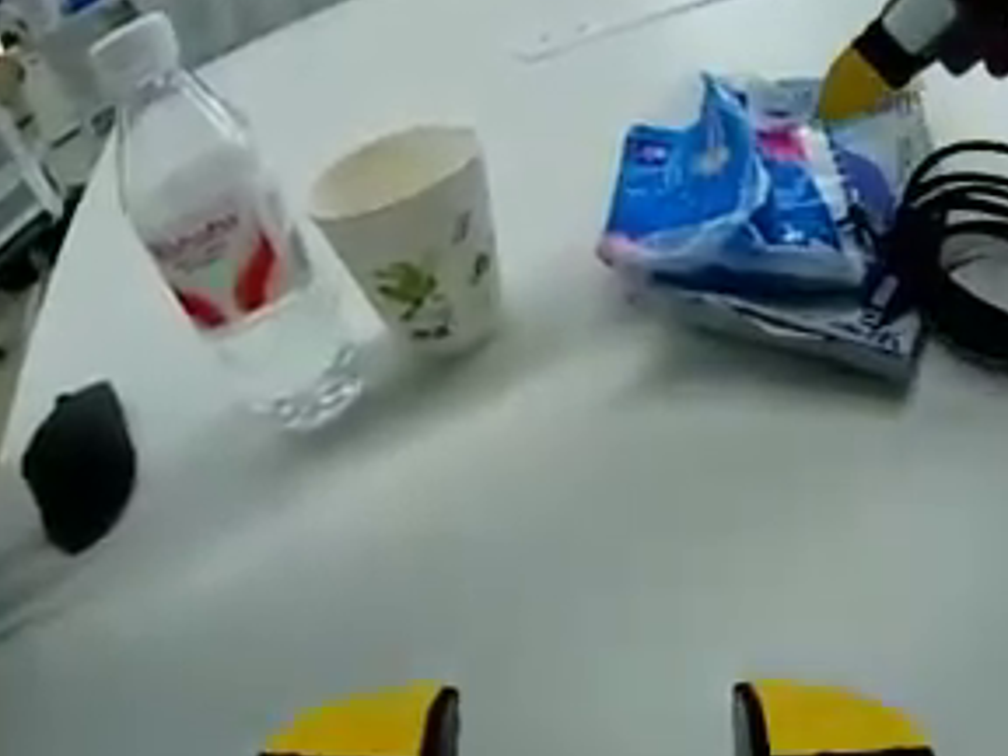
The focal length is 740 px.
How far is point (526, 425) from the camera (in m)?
0.270
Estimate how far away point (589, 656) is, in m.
0.200
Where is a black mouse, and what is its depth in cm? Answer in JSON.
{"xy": [78, 467], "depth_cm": 27.4}
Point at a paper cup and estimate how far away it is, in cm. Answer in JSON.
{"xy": [400, 204], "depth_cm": 25.1}
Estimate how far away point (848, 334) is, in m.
0.246
